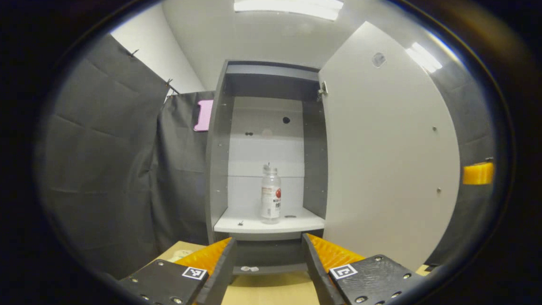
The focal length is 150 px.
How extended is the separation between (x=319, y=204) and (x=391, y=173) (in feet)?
1.164

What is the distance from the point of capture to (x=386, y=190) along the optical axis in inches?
8.54

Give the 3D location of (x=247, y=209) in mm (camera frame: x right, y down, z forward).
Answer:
(-108, 300, 642)

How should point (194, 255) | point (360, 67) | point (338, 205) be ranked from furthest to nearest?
point (338, 205), point (360, 67), point (194, 255)

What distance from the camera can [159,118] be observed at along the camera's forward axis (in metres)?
1.032

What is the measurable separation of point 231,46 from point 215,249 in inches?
114.58

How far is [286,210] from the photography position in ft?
2.075

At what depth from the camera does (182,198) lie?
2.981 feet

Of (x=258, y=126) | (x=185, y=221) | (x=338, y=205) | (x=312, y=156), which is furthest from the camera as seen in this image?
(x=185, y=221)

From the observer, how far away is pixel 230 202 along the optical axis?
25.95 inches

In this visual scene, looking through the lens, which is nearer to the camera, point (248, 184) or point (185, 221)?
point (248, 184)

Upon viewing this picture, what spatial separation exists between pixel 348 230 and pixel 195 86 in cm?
335.5

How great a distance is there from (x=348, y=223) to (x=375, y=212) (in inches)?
4.04

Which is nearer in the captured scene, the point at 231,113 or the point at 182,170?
the point at 231,113

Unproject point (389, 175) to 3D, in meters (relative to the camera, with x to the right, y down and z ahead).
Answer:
(0.224, 0.046, 0.216)

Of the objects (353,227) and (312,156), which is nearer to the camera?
(353,227)

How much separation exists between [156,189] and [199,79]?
2975mm

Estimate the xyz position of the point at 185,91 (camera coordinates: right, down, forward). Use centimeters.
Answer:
(-149.5, -125.7, 216.9)

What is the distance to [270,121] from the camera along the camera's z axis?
2.467 feet

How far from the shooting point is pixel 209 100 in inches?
49.48

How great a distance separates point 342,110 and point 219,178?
0.472 m

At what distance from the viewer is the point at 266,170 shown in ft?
1.596

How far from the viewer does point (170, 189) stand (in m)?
0.901
